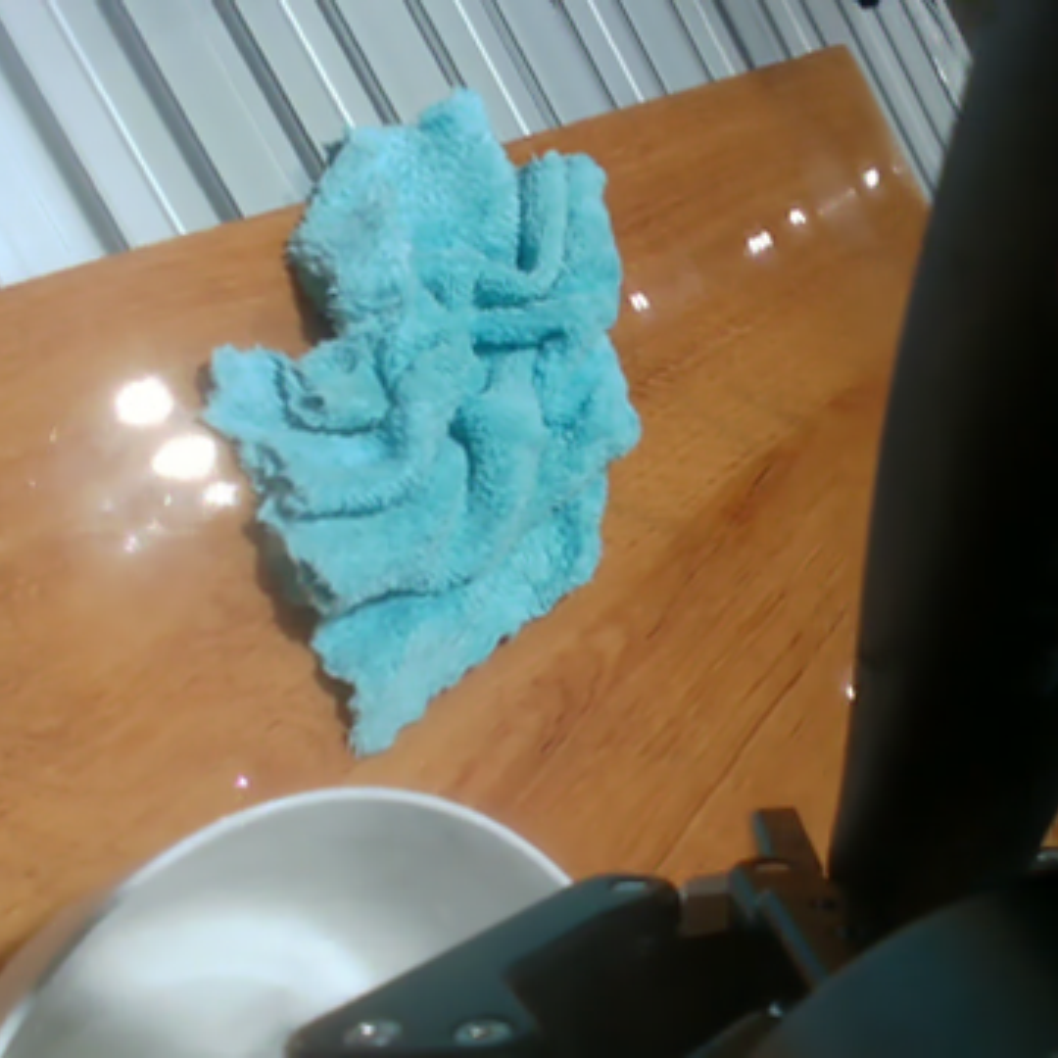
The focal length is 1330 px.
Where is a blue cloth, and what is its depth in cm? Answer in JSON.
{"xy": [430, 439], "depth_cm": 41.7}
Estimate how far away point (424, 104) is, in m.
0.514
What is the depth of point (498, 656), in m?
0.448
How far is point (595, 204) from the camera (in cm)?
51.5
